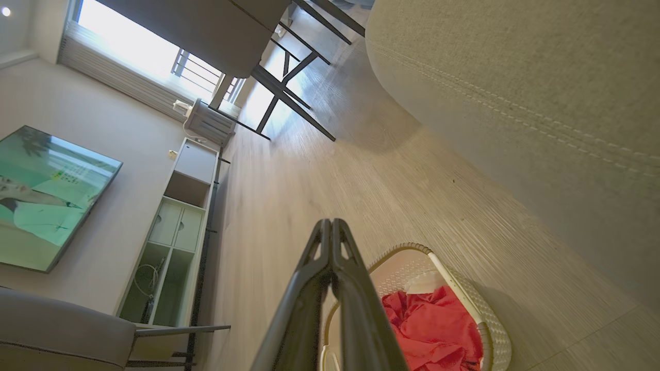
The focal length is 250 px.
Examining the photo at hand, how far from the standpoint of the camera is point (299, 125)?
5.005ft

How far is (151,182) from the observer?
240.5 centimetres

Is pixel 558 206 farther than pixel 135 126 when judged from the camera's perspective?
No

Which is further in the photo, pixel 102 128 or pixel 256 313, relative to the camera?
pixel 102 128

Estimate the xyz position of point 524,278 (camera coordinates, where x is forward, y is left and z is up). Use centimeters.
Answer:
(40.5, -31.5, -15.3)

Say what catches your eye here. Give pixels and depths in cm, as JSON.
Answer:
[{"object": "laundry basket", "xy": [466, 298], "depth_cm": 31.7}, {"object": "TV", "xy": [46, 196], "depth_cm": 166.7}]

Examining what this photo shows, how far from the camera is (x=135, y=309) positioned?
1445 mm

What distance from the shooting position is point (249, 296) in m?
1.221

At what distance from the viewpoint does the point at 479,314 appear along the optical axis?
0.318 meters

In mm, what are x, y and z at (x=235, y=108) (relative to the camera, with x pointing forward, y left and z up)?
(3526, 1303, 1048)

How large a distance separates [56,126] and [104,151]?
445 millimetres

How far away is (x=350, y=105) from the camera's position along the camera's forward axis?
3.631 feet

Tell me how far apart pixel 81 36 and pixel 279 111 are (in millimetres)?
2821

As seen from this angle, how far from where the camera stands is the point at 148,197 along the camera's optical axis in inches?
88.56

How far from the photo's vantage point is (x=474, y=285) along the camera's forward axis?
18.13 inches

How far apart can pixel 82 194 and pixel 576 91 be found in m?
2.606

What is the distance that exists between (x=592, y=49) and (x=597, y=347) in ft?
1.281

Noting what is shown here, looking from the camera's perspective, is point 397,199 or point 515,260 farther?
point 397,199
